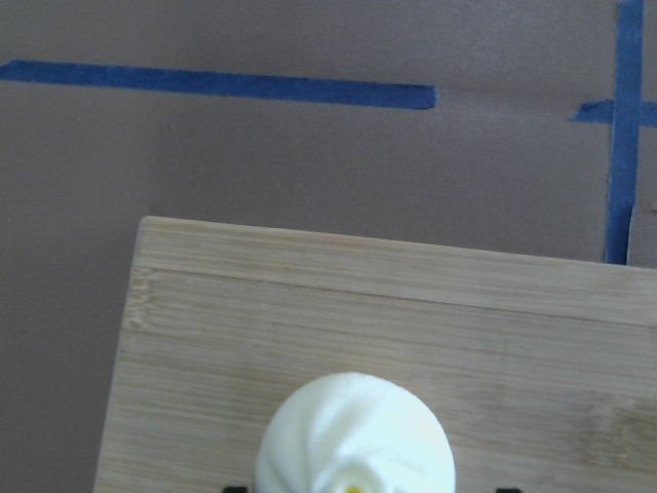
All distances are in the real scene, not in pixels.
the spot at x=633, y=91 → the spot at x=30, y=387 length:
265 mm.
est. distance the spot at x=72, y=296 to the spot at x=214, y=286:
68 mm.
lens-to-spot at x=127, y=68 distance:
204 mm.
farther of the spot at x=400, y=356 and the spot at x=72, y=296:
The spot at x=72, y=296.
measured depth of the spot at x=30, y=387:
190 mm.
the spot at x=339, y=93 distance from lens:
194 mm.
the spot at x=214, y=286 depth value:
170 mm.
